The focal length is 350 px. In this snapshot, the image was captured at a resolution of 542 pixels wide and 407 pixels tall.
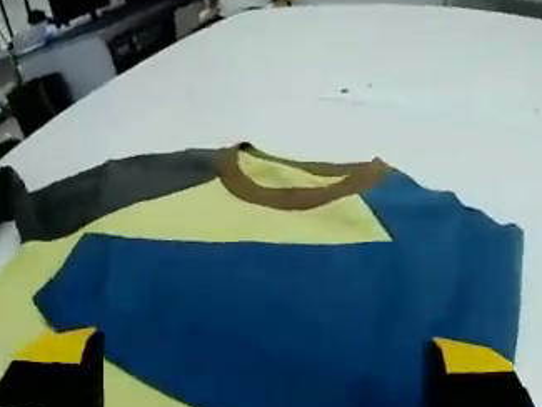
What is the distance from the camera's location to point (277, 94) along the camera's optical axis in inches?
16.14

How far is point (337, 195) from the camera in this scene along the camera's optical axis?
242mm

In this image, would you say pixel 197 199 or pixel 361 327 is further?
pixel 197 199

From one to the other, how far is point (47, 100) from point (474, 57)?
243.2cm

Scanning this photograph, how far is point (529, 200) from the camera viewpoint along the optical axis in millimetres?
210

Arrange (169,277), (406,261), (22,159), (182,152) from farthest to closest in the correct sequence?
(22,159), (182,152), (169,277), (406,261)

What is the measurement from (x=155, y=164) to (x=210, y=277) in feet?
0.52

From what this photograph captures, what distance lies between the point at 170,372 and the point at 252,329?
49mm

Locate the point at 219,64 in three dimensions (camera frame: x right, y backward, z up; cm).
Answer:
(-8.7, -55.8, 23.5)

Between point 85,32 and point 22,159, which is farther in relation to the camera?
point 85,32

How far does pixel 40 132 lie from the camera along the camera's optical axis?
0.49m

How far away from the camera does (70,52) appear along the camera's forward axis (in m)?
1.83

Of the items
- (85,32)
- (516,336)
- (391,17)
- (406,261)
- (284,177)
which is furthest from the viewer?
(85,32)

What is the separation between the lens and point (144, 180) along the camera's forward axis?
0.991 ft

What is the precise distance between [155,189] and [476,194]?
0.26 meters

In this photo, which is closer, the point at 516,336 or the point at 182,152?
the point at 516,336

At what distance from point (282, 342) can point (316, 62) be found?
0.42 meters

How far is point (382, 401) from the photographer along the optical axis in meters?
0.13

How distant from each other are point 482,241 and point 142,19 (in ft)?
7.43

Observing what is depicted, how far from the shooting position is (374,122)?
32.4 centimetres

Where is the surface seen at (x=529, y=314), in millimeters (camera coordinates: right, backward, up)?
(143, -150, -64)

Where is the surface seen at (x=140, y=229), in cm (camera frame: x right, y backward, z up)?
(-9.8, -25.5, -2.1)

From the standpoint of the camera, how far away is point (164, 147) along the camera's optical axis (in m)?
0.36
